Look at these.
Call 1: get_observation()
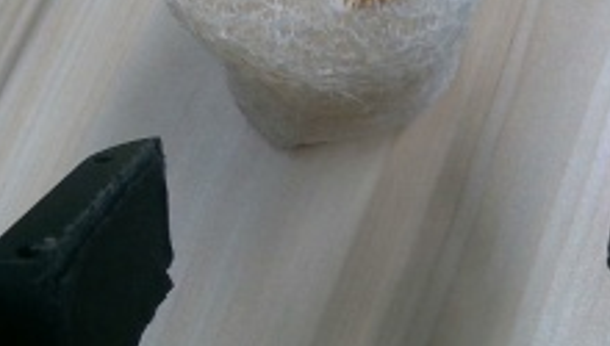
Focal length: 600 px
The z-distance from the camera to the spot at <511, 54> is 16 centimetres.
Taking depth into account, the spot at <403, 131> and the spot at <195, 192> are 6 centimetres apart.
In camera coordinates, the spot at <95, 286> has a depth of 8 centimetres.
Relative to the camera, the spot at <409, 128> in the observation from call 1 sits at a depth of 16 centimetres.
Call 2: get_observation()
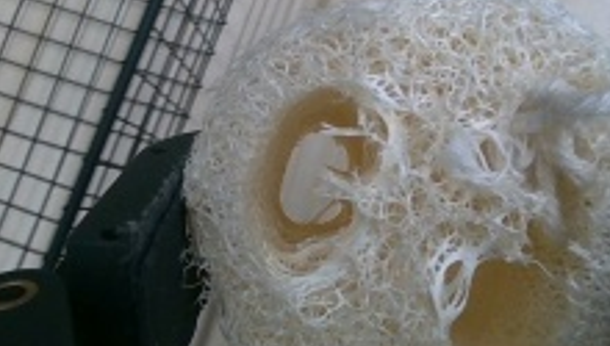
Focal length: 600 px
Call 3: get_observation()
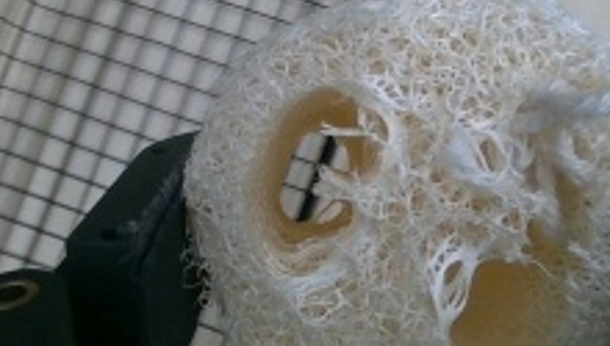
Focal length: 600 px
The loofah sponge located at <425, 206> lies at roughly 7 centimetres from the camera.
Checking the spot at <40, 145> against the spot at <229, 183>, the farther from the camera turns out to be the spot at <40, 145>.
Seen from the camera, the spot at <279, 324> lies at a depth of 8 centimetres.
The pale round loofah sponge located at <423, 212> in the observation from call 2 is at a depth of 7 centimetres.
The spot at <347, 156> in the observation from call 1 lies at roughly 17 centimetres from the camera.
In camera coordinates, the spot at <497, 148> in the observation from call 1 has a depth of 16 centimetres.
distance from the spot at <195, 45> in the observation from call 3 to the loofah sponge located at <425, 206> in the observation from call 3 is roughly 20 centimetres
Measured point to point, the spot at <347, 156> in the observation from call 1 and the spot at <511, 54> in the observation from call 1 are 5 centimetres apart.
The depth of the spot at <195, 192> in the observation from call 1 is 17 centimetres.
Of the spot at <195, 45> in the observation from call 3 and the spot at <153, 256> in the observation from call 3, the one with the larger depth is the spot at <195, 45> in the observation from call 3.
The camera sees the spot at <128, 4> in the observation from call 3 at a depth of 26 centimetres.
